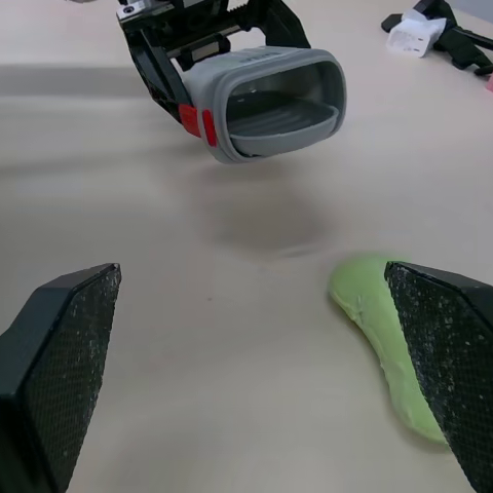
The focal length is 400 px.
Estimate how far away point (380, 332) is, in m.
0.169
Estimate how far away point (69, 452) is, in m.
0.069
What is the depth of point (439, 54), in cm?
45.9
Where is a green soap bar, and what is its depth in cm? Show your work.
Position in the image: (356, 282)
Edges: (358, 256), (401, 420)
Apparent span = √((401 − 358)² + (420 − 256)²) = 170 px
Real span ≈ 7.4 cm
Distance = focal length × real span ÷ apparent span = 400 × 7.4 ÷ 170 = 17.4 cm
